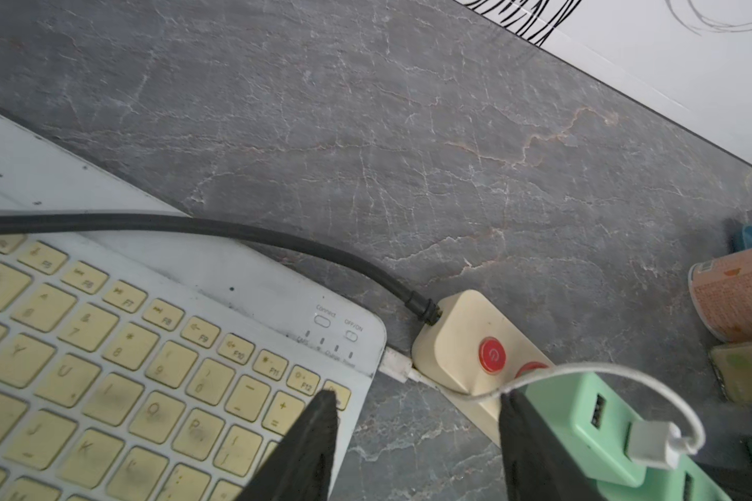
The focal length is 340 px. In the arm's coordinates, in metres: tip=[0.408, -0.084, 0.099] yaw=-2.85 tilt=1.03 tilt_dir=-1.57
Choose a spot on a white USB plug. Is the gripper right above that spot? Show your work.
White USB plug: pixel (651, 443)
Going straight down, the gripper lands at: (339, 400)
Offset right in the picture ≈ 0.099 m
Offset up in the picture ≈ -0.013 m
Picture right, in the arm's axes = (cos(yaw), sin(yaw)) = (cos(-2.85), sin(-2.85)) = (-0.958, -0.287)
Picture up, in the arm's axes = (-sin(yaw), cos(yaw)) = (0.287, -0.958)
Move = offset right × picture right + offset up × picture up = 0.099 × (-0.958, -0.287) + (-0.013) × (0.287, -0.958) = (-0.099, -0.016) m
Target = tip + move = (0.408, -0.084) + (-0.099, -0.016) = (0.309, -0.100) m
Length of the move = √((-0.099)² + (-0.016)²) = 0.100 m
Lined up (within 0.02 m)? 0.100 ≥ 0.02, so no
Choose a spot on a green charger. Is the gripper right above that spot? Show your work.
Green charger: pixel (587, 406)
Going straight down, the gripper lands at: (339, 400)
Offset right in the picture ≈ 0.081 m
Offset up in the picture ≈ -0.001 m
Picture right, in the arm's axes = (cos(yaw), sin(yaw)) = (cos(-2.85), sin(-2.85)) = (-0.958, -0.287)
Picture up, in the arm's axes = (-sin(yaw), cos(yaw)) = (0.287, -0.958)
Move = offset right × picture right + offset up × picture up = 0.081 × (-0.958, -0.287) + (-0.001) × (0.287, -0.958) = (-0.078, -0.022) m
Target = tip + move = (0.408, -0.084) + (-0.078, -0.022) = (0.330, -0.106) m
Length of the move = √((-0.078)² + (-0.022)²) = 0.081 m
Lined up (within 0.02 m)? 0.081 ≥ 0.02, so no
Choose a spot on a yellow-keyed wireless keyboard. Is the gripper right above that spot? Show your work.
Yellow-keyed wireless keyboard: pixel (90, 363)
Going straight down, the gripper lands at: (339, 400)
Offset right in the picture ≈ -0.101 m
Offset up in the picture ≈ 0.012 m
Picture right, in the arm's axes = (cos(yaw), sin(yaw)) = (cos(-2.85), sin(-2.85)) = (-0.958, -0.287)
Picture up, in the arm's axes = (-sin(yaw), cos(yaw)) = (0.287, -0.958)
Move = offset right × picture right + offset up × picture up = -0.101 × (-0.958, -0.287) + 0.012 × (0.287, -0.958) = (0.100, 0.017) m
Target = tip + move = (0.408, -0.084) + (0.100, 0.017) = (0.508, -0.067) m
Length of the move = √(0.100² + 0.017²) = 0.101 m
Lined up (within 0.02 m)? 0.101 ≥ 0.02, so no
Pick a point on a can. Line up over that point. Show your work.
Can: pixel (743, 300)
Going straight down, the gripper lands at: (339, 400)
Offset right in the picture ≈ 0.330 m
Offset up in the picture ≈ 0.072 m
Picture right, in the arm's axes = (cos(yaw), sin(yaw)) = (cos(-2.85), sin(-2.85)) = (-0.958, -0.287)
Picture up, in the arm's axes = (-sin(yaw), cos(yaw)) = (0.287, -0.958)
Move = offset right × picture right + offset up × picture up = 0.330 × (-0.958, -0.287) + 0.072 × (0.287, -0.958) = (-0.295, -0.164) m
Target = tip + move = (0.408, -0.084) + (-0.295, -0.164) = (0.113, -0.248) m
Length of the move = √((-0.295)² + (-0.164)²) = 0.338 m
Lined up already (within 0.02 m)? 0.338 ≥ 0.02, so no
